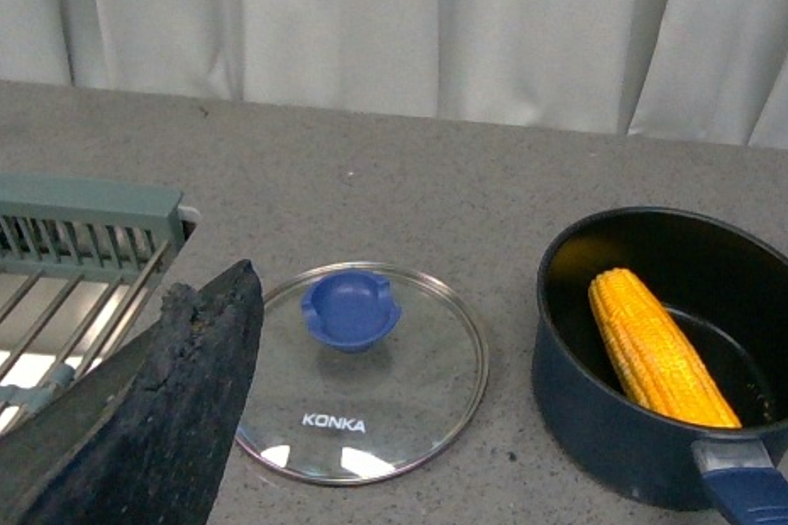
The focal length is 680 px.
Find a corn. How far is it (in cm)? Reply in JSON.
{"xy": [663, 373], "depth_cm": 37.3}
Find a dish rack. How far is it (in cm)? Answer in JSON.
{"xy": [48, 263], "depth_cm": 60.0}
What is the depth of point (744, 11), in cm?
63.1
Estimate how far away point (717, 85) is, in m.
0.671
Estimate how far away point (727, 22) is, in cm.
62.8
